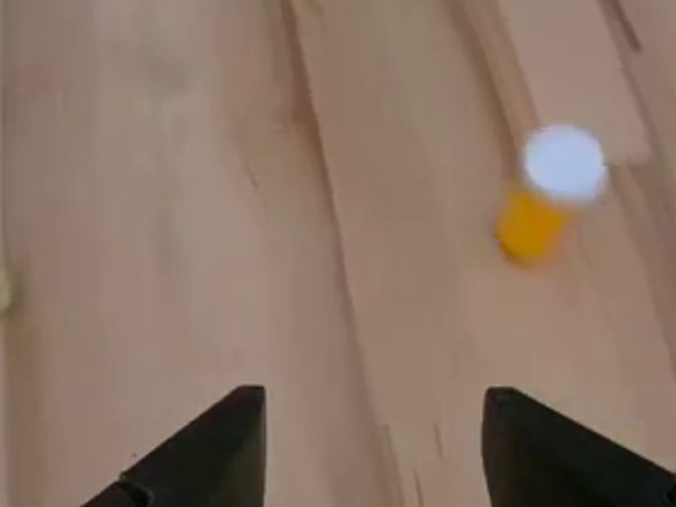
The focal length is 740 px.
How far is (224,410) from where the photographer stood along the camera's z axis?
9.5 cm

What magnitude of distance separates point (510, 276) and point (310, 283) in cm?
7.8

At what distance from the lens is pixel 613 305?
283mm

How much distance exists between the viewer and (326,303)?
0.942 feet

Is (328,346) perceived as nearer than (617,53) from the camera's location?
Yes

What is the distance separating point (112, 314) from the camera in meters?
0.287

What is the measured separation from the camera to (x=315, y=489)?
259 millimetres

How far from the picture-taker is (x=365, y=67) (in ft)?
1.087

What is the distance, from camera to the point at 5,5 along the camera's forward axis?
0.352 meters

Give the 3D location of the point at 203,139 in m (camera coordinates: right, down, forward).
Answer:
(-0.058, -0.049, 0.319)

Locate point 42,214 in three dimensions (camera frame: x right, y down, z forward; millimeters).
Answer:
(-124, -16, 306)

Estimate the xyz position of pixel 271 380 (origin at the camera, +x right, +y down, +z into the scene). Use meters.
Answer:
(-0.025, 0.048, 0.275)

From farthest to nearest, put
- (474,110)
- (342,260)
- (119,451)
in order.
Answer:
1. (474,110)
2. (342,260)
3. (119,451)

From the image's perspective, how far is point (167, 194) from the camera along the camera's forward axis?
308 millimetres

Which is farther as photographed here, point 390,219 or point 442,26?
point 442,26

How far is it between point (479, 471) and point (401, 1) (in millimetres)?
212

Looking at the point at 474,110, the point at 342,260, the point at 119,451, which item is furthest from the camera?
the point at 474,110

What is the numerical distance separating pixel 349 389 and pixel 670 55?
0.667ft

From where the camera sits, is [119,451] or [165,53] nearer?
[119,451]

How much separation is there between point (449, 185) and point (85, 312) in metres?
0.155

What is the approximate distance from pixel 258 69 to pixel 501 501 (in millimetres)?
268

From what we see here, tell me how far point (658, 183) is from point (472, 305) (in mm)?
94

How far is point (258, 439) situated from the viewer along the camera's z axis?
0.090m
